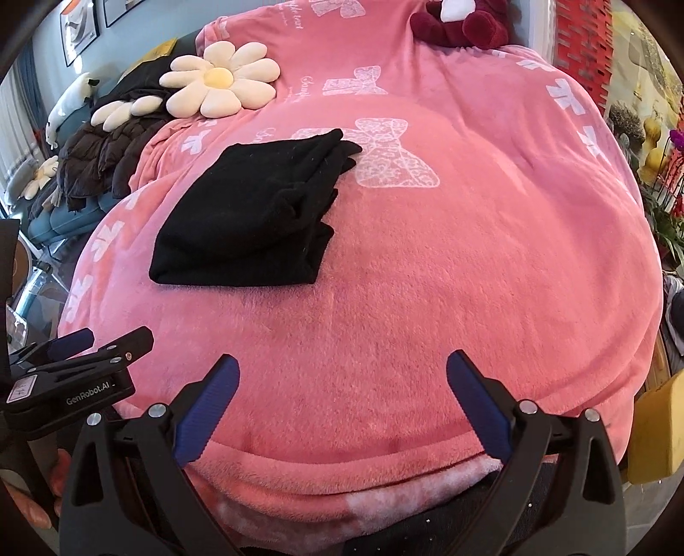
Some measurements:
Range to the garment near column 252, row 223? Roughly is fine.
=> 0.20m
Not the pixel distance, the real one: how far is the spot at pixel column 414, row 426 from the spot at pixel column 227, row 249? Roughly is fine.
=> 0.20m
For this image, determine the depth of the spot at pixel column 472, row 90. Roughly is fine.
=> 0.53m
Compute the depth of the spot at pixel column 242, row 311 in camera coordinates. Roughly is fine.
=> 0.22m
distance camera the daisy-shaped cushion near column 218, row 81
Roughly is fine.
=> 0.74m
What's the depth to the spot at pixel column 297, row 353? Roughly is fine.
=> 0.19m
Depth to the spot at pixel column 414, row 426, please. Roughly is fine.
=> 0.16m
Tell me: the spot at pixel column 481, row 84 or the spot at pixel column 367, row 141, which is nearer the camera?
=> the spot at pixel column 367, row 141
